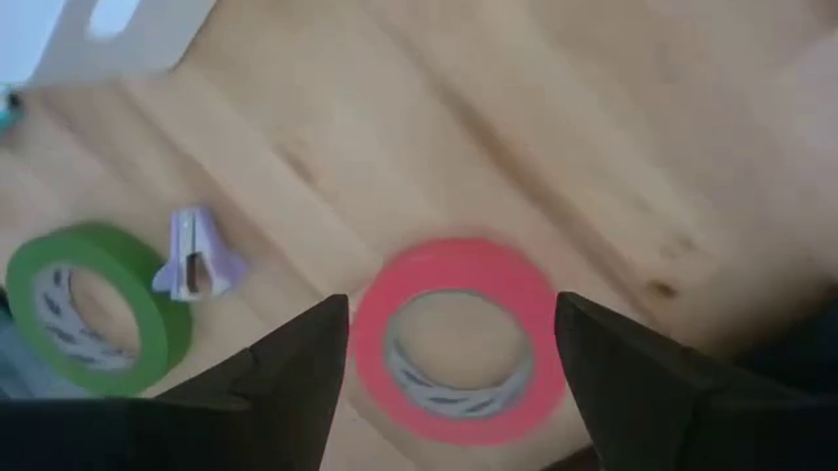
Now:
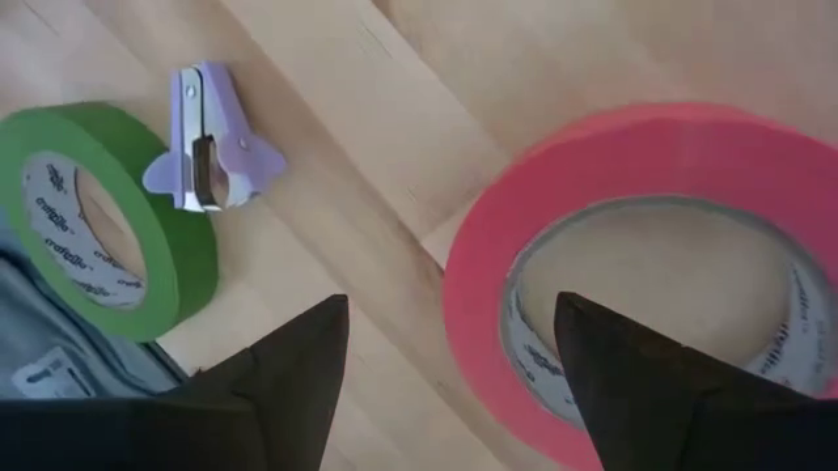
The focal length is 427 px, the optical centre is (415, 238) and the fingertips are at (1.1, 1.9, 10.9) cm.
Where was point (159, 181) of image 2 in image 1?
[162, 282]
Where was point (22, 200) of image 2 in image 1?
[31, 295]
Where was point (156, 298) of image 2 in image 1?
[147, 362]
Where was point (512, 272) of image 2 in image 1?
[385, 329]
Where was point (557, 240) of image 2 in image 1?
[412, 307]
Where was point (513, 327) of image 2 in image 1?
[393, 359]
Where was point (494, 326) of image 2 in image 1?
[381, 358]
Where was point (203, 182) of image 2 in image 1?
[191, 280]
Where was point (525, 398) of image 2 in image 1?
[403, 398]
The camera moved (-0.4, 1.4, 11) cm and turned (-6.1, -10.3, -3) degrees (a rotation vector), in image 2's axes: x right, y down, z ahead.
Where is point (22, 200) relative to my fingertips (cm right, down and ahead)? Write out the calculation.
Same point in image 1: (31, 295)
Lens distortion: small
With the camera's turn undone = (31, 295) rotated by (6.1, 10.3, 3) degrees = (152, 229)
Disparity in x = 152 − 22 = 130 px
Pixels from centre = 152 − 415 = -263 px
Depth = (focal length × move right − pixels from centre × move ahead) / disparity = (427 × (-0.4) − (-263) × 11) / 130 = (-170.8 − (-2893)) / 130 = 2722.2 / 130 = 20.9 cm
Right of the camera ≈ -19.5 cm
Down from the camera ≈ -1.9 cm
Offset = (right, down, depth) − fingertips = (-19.5, -1.9, 20.9) − (1.1, 1.9, 10.9) = (-20.6, -3.8, 10.0) cm
Between the fingers? no
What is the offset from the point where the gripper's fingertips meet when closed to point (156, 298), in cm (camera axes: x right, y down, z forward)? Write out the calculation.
Same point in image 1: (147, 362)
Lens distortion: small
With the camera's turn undone = (147, 362) rotated by (6.1, 10.3, 3) degrees = (244, 295)
Disparity in x = 244 − 156 = 88 px
Pixels from centre = 244 − 415 = -171 px
Depth = (focal length × move right − pixels from centre × move ahead) / disparity = (427 × (-0.4) − (-171) × 11) / 88 = (-170.8 − (-1881)) / 88 = 1710.2 / 88 = 19.4 cm
Right of the camera ≈ -11.9 cm
Down from the camera ≈ 2.8 cm
Offset = (right, down, depth) − fingertips = (-11.9, 2.8, 19.4) − (1.1, 1.9, 10.9) = (-13.0, 0.9, 8.5) cm
Between the fingers? no
